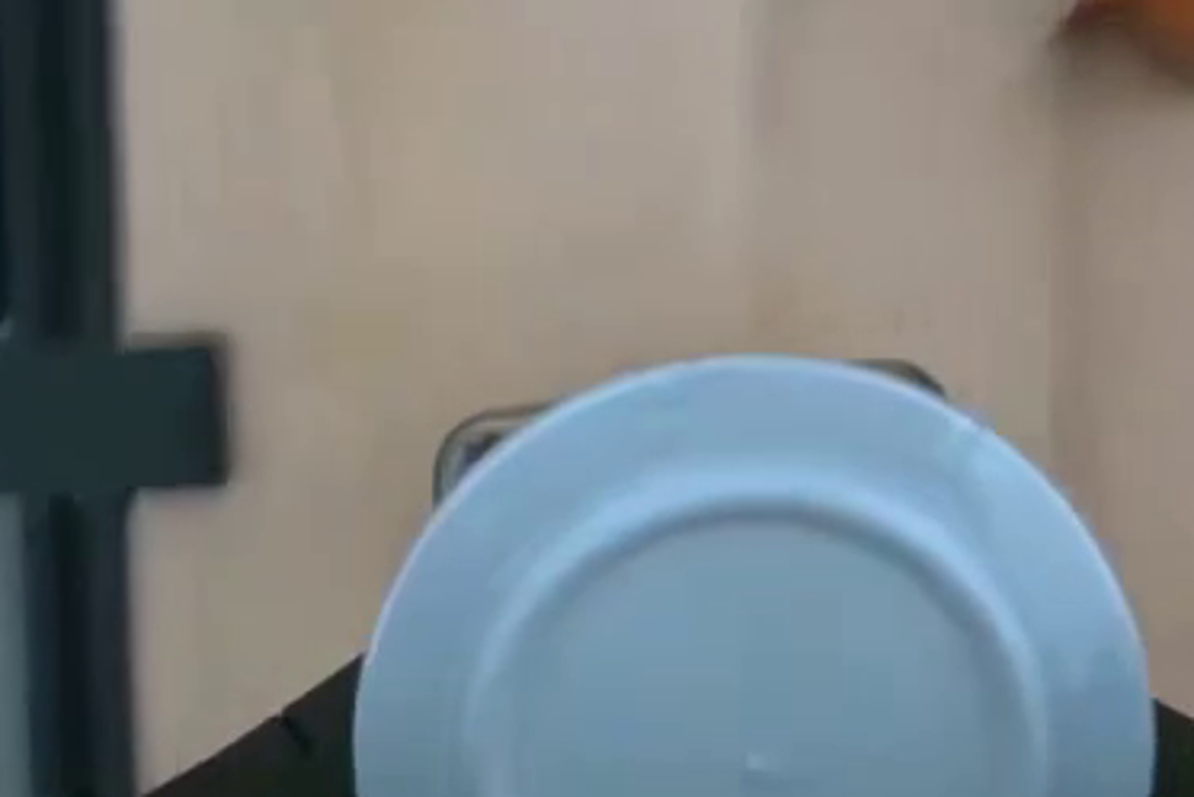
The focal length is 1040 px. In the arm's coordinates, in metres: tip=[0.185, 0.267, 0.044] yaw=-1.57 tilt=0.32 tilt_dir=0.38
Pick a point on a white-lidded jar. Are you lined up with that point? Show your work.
White-lidded jar: pixel (753, 686)
Going straight down, the gripper lands at: (731, 630)
Gap right in the image ≈ 0.002 m
Gap up in the image ≈ 0.009 m (measured parallel to the ground, though from here the point appears below the landing spot)
Image right, in the arm's axes = (cos(yaw), sin(yaw)) = (cos(-1.57), sin(-1.57)) = (0.001, -1.000)
Image up, in the arm's axes = (-sin(yaw), cos(yaw)) = (1.000, 0.001)
Move = gap right * image right + gap up * image up = 0.002 * (0.001, -1.000) + 0.009 * (1.000, 0.001) = (0.009, -0.002) m
New position = tip + move = (0.185, 0.267) + (0.009, -0.002) = (0.194, 0.265) m
Length of the move = sqrt(0.009^2 + (-0.002)^2) = 0.009 m
Lined up (within 0.02 m)? 0.009 < 0.02, so yes
